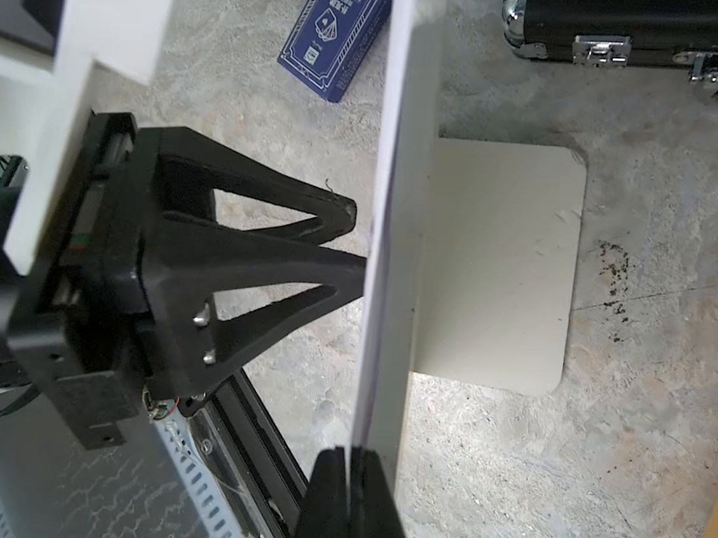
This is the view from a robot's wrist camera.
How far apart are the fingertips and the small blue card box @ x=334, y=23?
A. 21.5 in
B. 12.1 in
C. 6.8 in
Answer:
B
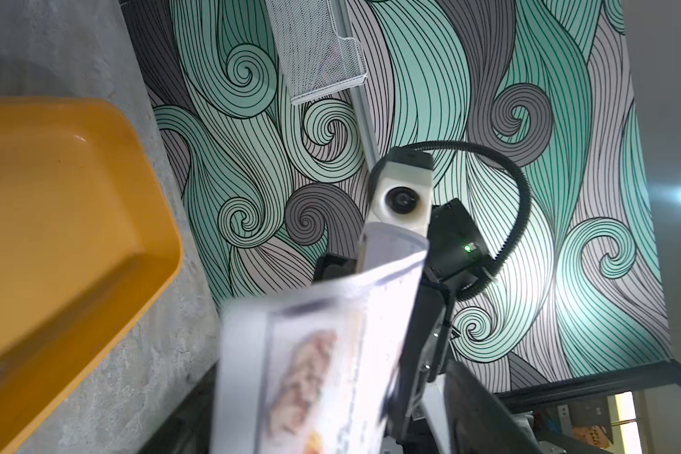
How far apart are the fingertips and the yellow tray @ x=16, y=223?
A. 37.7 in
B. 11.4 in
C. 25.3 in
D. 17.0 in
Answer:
D
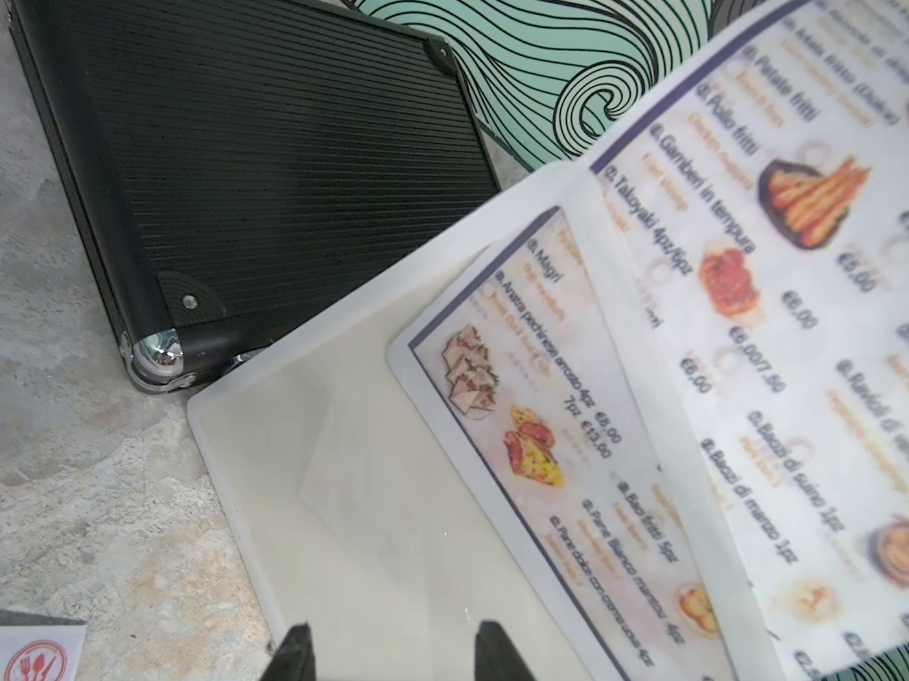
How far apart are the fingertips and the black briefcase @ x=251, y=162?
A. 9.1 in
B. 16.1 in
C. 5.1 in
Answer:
A
